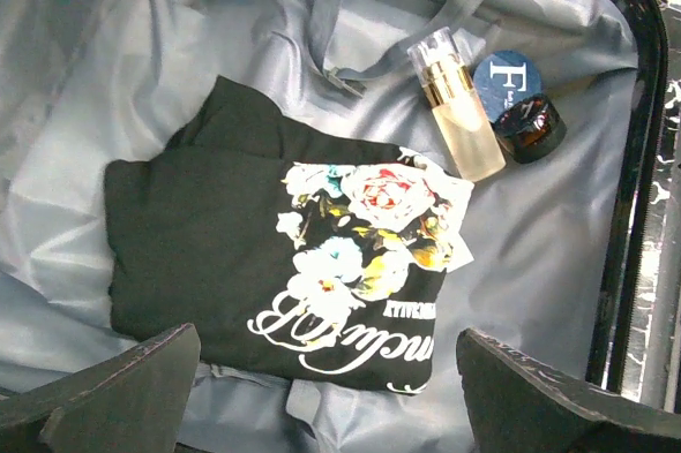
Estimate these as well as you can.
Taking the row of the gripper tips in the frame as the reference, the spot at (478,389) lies below it.
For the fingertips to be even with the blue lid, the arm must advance 29.0 centimeters.
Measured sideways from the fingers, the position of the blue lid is 14.8 centimeters right.
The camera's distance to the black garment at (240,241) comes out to 32.4 centimeters.
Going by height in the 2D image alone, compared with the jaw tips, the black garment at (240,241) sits higher.
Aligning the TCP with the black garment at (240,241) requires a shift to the left.
